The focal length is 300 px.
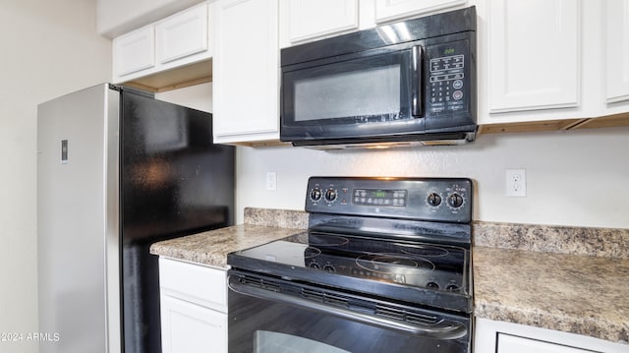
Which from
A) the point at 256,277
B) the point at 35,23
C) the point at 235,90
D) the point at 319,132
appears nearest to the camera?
the point at 256,277

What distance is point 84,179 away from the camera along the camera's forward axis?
133cm

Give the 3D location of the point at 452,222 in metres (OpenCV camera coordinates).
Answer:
(0.58, 0.19, 1.24)

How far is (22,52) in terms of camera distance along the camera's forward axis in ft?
5.41

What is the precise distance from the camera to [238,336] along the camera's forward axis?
1050 millimetres

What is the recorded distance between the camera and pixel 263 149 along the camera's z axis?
71.6 inches

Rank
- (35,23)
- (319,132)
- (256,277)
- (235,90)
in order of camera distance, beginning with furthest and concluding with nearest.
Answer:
(35,23) → (235,90) → (319,132) → (256,277)

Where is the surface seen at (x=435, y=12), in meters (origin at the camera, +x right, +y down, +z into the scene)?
(0.43, -0.59, 1.05)

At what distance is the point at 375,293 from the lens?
812 millimetres

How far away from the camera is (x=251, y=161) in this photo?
6.13 ft

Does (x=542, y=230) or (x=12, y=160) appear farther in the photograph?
(x=12, y=160)

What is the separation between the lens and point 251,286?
1016mm

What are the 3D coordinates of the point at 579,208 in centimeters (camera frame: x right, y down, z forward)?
(102, 12, 114)

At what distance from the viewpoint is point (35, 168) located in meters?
1.72

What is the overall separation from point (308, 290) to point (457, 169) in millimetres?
870

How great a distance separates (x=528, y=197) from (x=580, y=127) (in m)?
0.31

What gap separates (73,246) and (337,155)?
4.41ft

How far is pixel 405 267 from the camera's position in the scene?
3.14 ft

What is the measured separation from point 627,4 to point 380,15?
0.70m

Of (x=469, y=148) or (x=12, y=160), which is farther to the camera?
(x=12, y=160)

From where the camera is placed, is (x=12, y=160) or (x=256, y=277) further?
(x=12, y=160)

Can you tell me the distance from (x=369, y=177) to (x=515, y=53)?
752 mm

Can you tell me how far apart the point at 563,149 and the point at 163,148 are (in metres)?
1.75
